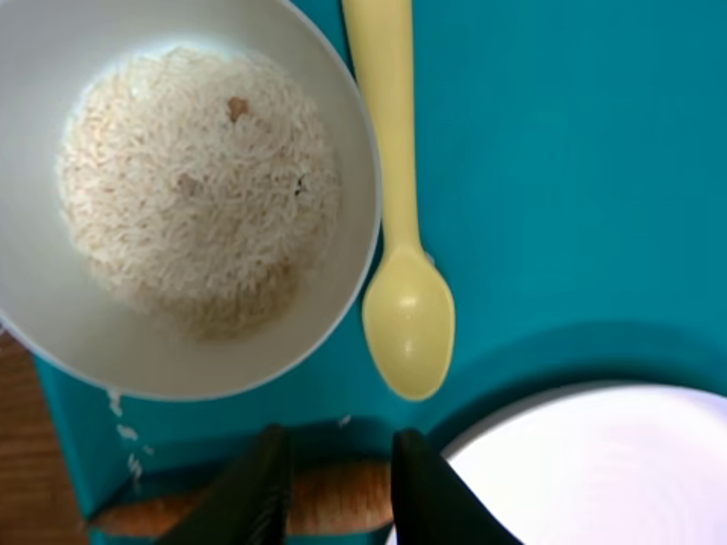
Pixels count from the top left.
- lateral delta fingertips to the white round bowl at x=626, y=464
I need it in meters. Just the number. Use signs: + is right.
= 0.118
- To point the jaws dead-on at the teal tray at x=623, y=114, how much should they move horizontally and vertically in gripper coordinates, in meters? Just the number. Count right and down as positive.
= [0.097, -0.047]
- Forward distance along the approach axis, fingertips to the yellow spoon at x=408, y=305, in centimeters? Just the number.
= 8.2
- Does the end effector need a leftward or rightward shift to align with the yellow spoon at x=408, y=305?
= right
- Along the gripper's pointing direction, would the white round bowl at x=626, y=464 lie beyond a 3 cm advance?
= Yes.
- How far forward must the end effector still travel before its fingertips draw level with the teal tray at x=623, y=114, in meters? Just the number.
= 0.106
